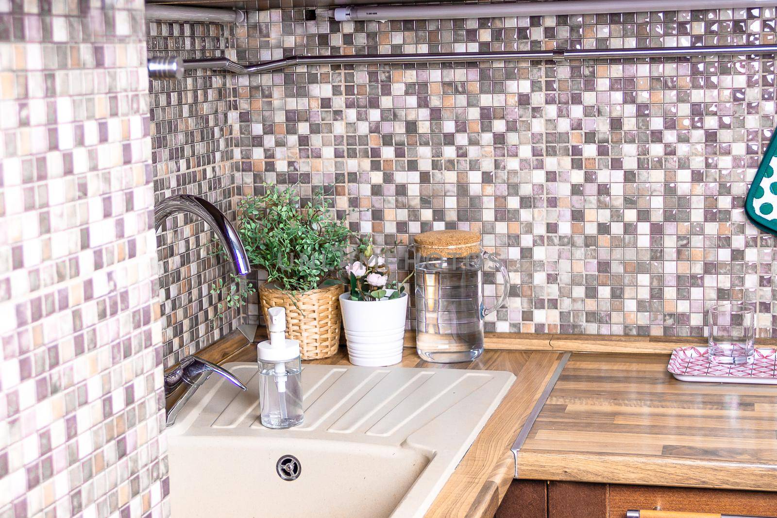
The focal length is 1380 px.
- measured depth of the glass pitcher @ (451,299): 2.4 metres
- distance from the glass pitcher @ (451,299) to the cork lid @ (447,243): 0.1 metres
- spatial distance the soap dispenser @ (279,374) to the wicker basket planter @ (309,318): 0.3 metres
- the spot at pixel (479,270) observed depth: 2.4 metres
